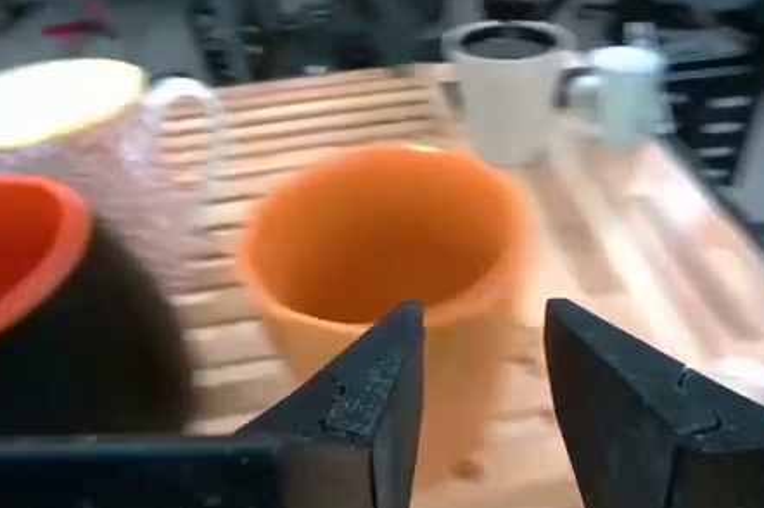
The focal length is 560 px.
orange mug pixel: (377, 273)
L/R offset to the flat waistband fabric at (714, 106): not in the image
